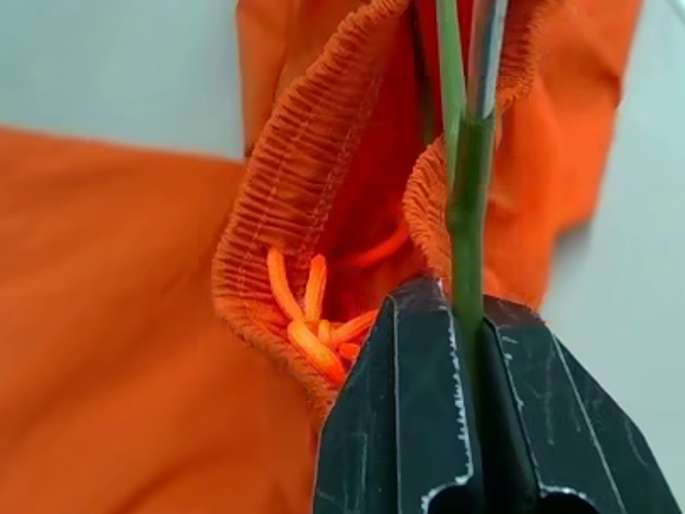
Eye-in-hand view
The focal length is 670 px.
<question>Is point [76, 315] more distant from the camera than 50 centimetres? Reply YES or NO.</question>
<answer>NO.</answer>
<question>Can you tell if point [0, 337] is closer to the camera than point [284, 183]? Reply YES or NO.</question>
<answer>NO.</answer>
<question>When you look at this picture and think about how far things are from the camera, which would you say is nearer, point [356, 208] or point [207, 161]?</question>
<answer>Point [356, 208].</answer>
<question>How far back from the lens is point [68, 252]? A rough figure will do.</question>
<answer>23 centimetres.</answer>
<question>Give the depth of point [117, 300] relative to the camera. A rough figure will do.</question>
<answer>22 centimetres.</answer>
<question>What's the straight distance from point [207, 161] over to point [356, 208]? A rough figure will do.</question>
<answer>13 centimetres.</answer>
